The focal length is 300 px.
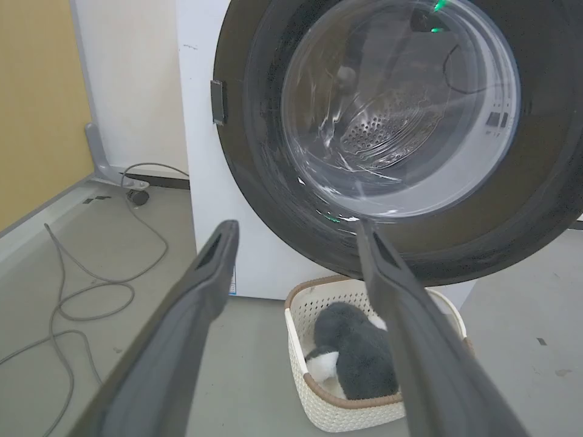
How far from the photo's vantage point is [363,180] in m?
0.54

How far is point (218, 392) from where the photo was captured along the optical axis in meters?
0.55

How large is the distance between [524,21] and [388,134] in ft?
0.76

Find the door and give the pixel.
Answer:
(573, 152)

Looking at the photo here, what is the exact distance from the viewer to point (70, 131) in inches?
36.15

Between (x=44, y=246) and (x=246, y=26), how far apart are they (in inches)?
33.69

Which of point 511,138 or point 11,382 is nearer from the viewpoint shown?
point 511,138

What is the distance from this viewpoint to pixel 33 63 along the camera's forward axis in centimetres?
76.0

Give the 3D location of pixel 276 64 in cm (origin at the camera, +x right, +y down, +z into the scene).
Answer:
(-2.3, -22.1, 42.0)

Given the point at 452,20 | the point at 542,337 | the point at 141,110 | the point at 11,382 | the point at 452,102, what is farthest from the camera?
the point at 141,110

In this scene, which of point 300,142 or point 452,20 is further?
point 300,142

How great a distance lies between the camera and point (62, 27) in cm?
82.0

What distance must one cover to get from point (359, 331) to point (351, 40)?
486 mm

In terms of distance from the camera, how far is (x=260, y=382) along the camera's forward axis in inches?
22.31

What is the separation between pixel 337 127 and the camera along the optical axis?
0.51m

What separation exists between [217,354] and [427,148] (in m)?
0.56

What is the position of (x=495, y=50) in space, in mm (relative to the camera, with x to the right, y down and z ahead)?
(282, -233, 387)

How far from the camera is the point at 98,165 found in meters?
1.05
